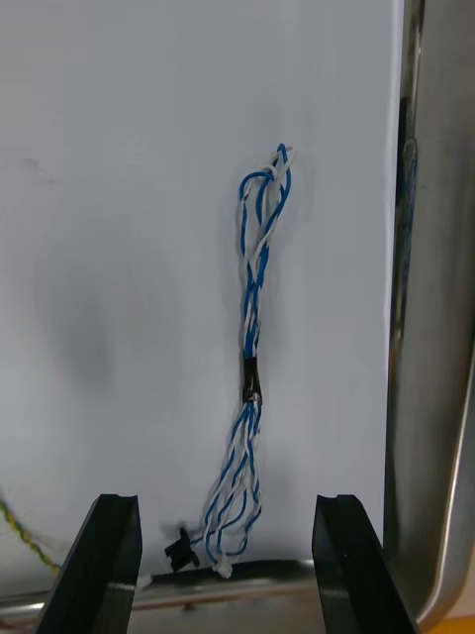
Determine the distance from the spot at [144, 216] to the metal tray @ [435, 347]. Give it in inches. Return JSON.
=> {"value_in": 4}
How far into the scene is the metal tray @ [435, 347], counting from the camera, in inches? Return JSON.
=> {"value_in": 4}
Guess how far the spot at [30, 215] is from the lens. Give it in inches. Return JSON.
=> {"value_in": 4}
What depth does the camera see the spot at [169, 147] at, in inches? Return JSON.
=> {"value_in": 4}
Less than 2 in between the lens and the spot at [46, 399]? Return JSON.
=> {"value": false}
